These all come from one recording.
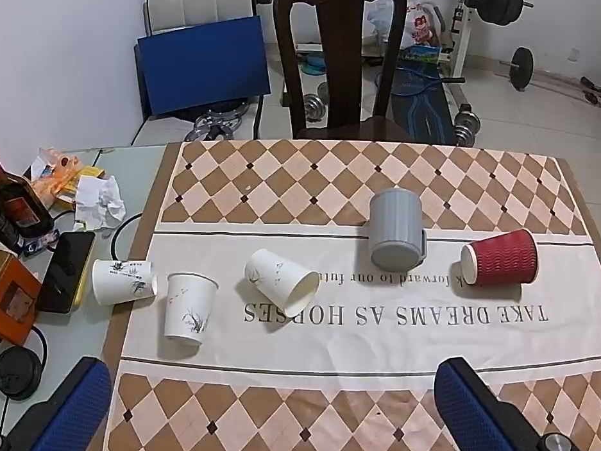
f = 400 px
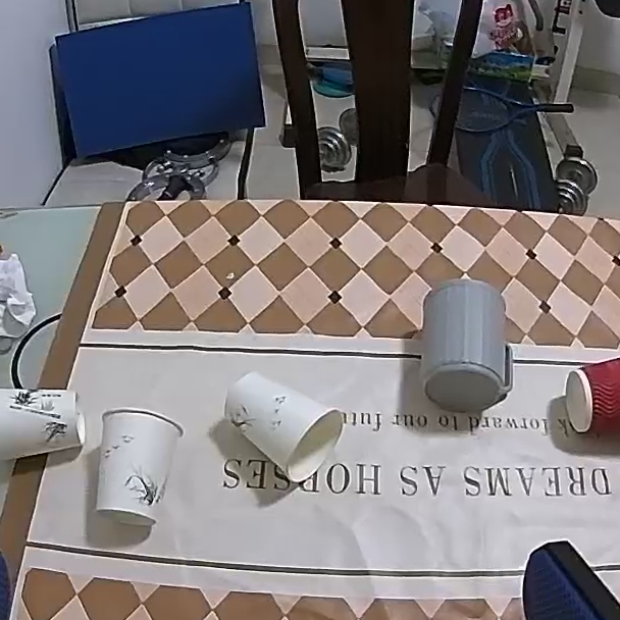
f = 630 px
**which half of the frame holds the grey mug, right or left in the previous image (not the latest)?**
right

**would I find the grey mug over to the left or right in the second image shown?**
right

